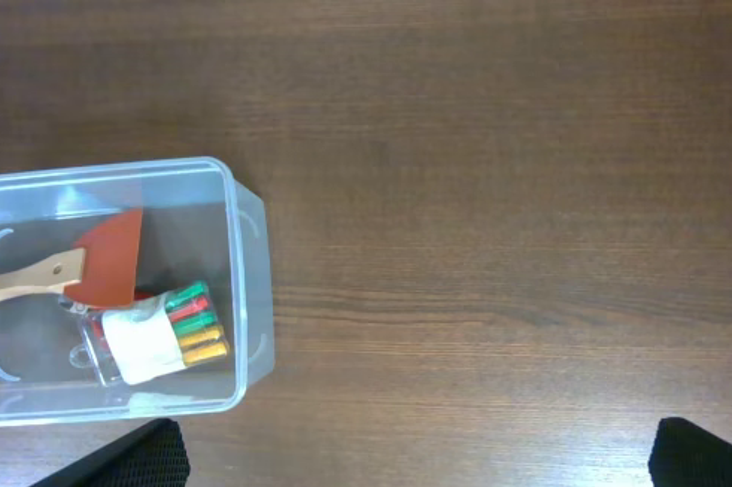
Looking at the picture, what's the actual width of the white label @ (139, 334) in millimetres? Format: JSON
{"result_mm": 53}

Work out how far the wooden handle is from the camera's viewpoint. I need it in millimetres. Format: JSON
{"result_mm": 430}

